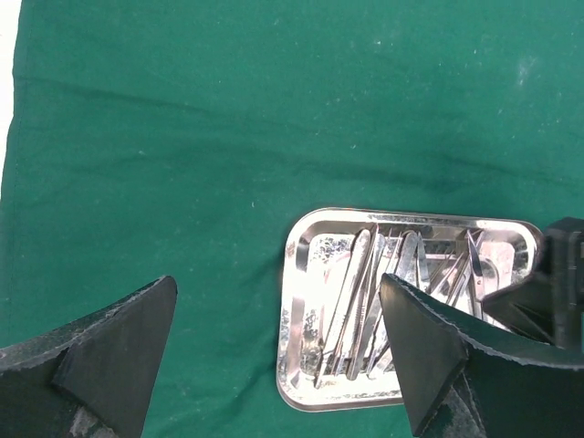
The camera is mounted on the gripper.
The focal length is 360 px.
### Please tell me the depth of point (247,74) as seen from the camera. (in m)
0.255 meters.

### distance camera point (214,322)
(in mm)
269 millimeters.

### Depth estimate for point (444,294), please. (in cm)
31.4 centimeters.

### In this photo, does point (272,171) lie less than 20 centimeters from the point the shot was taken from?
No.

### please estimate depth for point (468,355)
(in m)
0.076 meters.

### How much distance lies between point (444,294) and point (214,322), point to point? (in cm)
19.9 centimeters.

